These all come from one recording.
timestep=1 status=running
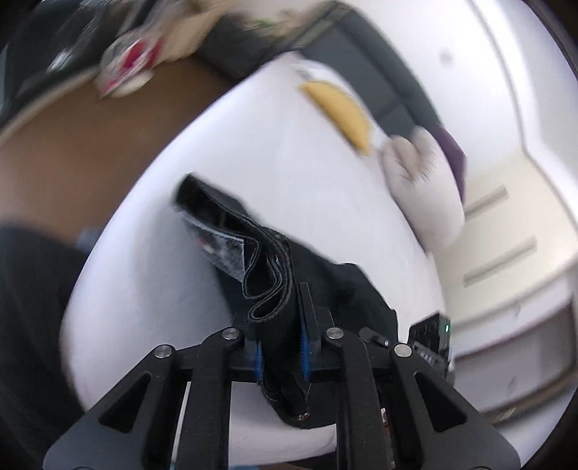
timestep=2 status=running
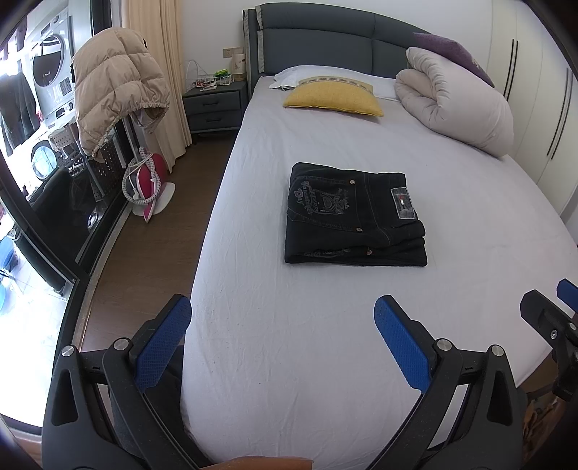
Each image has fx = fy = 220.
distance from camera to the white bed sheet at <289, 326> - 0.24 metres
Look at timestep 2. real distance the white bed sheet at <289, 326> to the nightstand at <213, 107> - 1.61 metres
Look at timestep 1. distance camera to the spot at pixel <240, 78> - 1.31 metres
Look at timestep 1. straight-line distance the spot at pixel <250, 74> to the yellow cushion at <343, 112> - 0.92 metres
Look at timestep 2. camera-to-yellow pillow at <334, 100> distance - 0.71 metres
